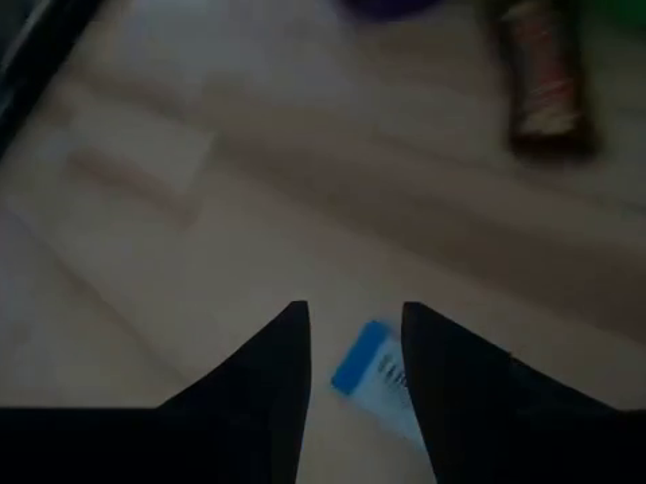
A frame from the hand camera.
Looking through the camera, the bar @ 376,377 is about 7.3 inches away.
From the look of it, pixel 101,123 is 15.4 inches from the camera.
The camera sees pixel 276,370 at a depth of 2.7 inches.
Measured in 3D, the distance from pixel 438,47 to the bar @ 376,377 is 6.9 inches.
Comparing pixel 176,237 and pixel 198,328, the more distant object is pixel 176,237.
From where the picture was taken, pixel 329,207 is about 9.3 inches away.
Along the camera's viewing axis, pixel 397,245 is 8.2 inches out.
In this image, the depth of pixel 438,47 is roughly 9.4 inches.
